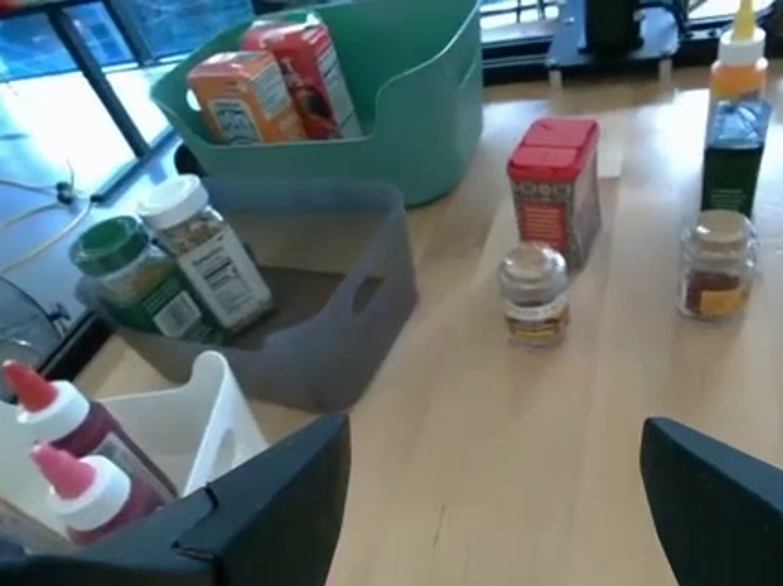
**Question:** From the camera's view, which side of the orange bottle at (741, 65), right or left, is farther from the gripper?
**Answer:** right

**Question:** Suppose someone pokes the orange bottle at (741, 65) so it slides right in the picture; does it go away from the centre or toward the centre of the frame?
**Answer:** away from the centre

